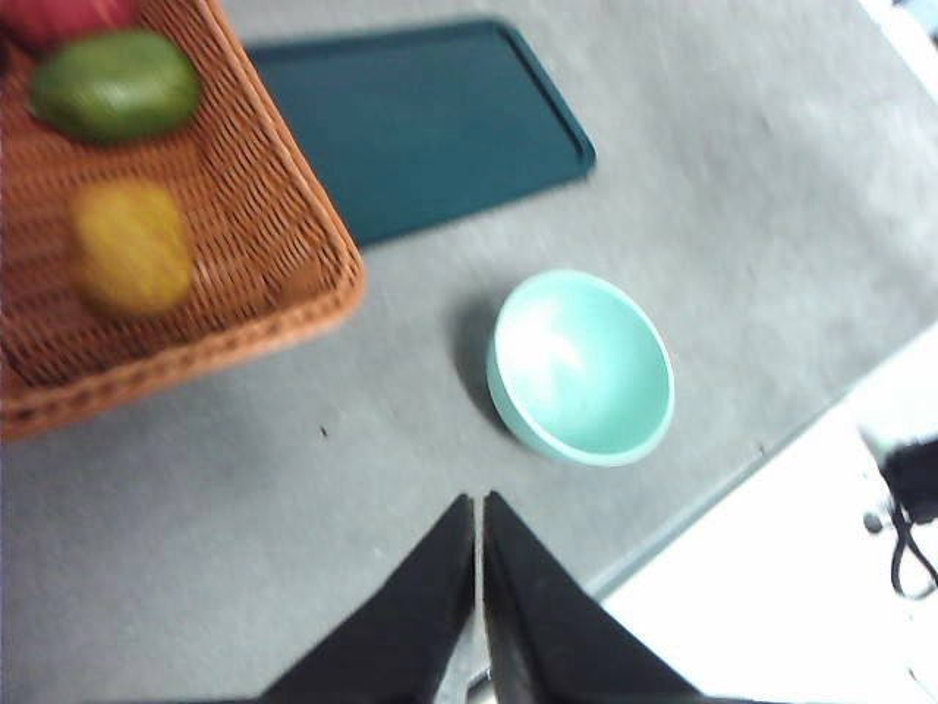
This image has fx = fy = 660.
Q1. Is the pixel column number of the green fruit at (116, 87) lower than that of the image's centre column?
A) yes
B) no
A1. A) yes

Q2. A person stands in front of the camera, facing it. Which of their hands, right or left, is farther from the green fruit at (116, 87)?
A) left
B) right
A2. A) left

